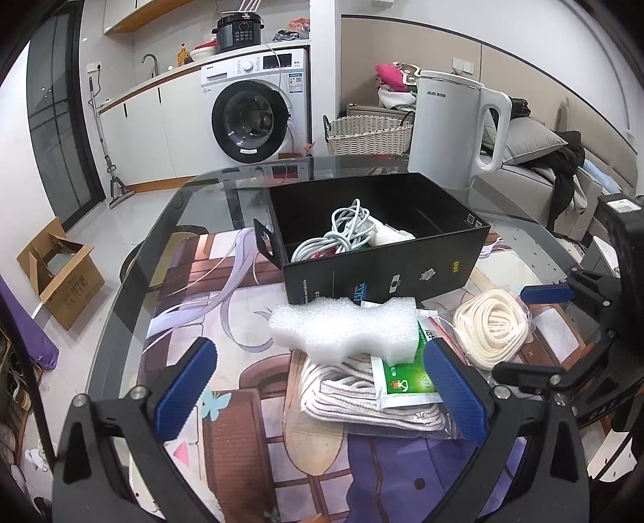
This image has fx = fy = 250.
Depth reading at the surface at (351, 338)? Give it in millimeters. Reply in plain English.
The camera is 135mm from the surface at (351, 338).

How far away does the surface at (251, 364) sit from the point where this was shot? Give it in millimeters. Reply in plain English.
It's 168mm away.

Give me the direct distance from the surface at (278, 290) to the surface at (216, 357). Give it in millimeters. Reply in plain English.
Best guess: 125mm.

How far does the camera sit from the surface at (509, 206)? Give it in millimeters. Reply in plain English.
383mm.

